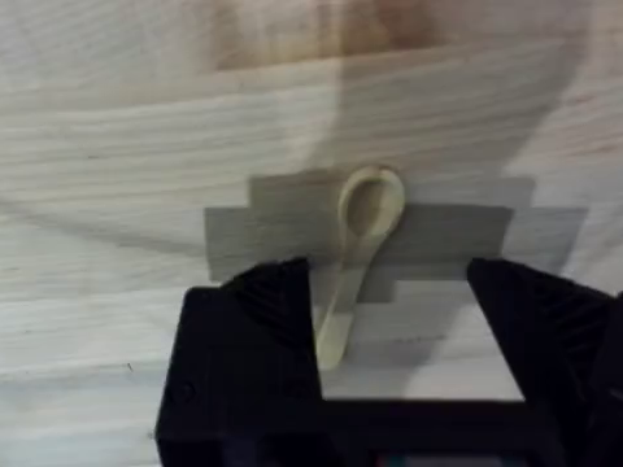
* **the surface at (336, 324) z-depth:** 0.224m
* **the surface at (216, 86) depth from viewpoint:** 0.161m
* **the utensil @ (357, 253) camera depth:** 0.201m
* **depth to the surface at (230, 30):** 0.152m
